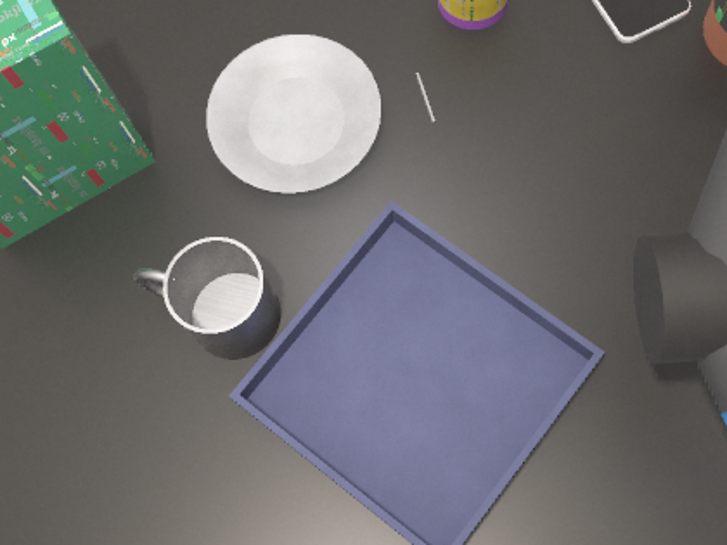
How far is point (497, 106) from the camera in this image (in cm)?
91.6

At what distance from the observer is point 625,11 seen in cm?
92.6

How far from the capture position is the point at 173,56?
3.146 ft

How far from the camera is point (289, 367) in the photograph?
2.800 ft

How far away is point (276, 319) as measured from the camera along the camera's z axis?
85.2 centimetres

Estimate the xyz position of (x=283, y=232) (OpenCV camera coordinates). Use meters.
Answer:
(-0.070, -0.035, 0.895)

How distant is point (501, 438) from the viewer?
82.0 cm

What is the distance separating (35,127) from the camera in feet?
2.59

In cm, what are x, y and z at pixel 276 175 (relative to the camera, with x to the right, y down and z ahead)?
(-7.7, -8.5, 89.9)

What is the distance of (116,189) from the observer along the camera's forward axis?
92.1cm

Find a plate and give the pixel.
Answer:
[293,113]

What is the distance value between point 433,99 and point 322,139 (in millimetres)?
107
